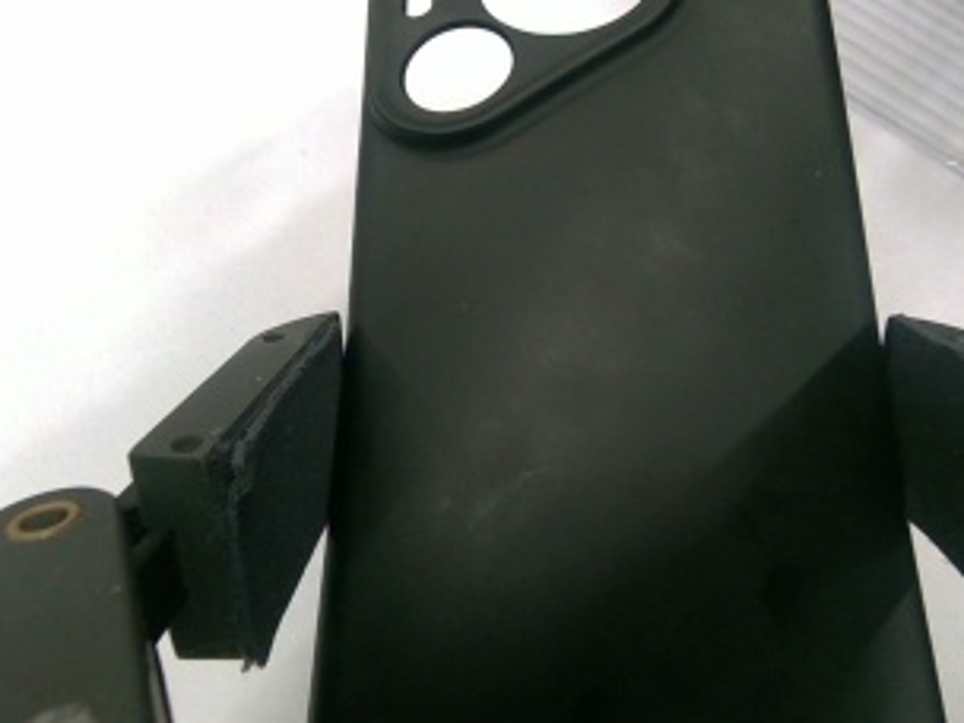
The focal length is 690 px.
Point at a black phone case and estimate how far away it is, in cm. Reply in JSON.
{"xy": [619, 553], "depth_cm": 7.7}
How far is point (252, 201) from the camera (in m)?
0.193
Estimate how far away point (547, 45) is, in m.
0.099
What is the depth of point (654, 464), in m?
0.080
